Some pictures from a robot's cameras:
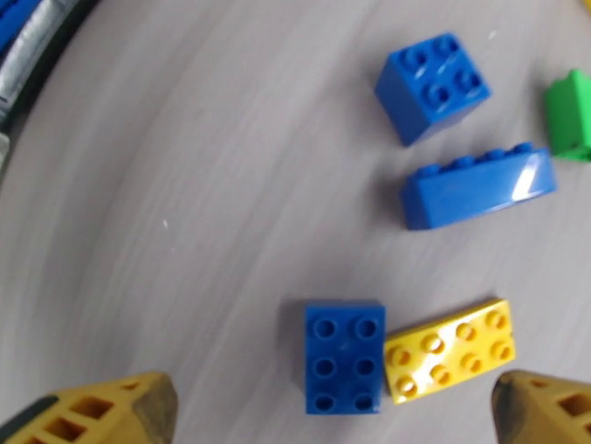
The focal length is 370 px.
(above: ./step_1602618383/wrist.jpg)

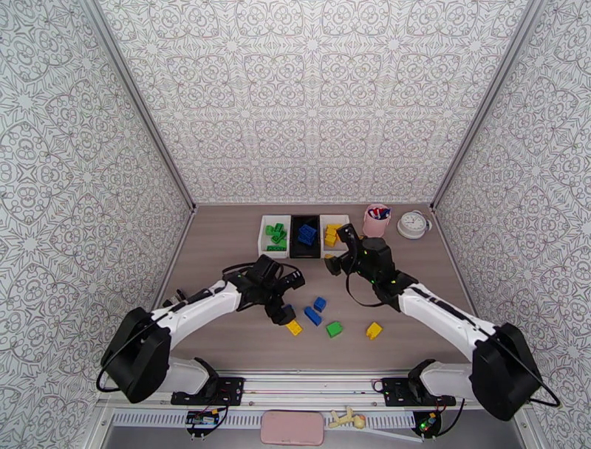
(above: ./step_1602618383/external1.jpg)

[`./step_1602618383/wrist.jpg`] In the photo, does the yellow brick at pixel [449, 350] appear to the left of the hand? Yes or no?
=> No.
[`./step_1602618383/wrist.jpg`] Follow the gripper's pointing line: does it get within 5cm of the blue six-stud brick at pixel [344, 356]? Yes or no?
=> Yes.
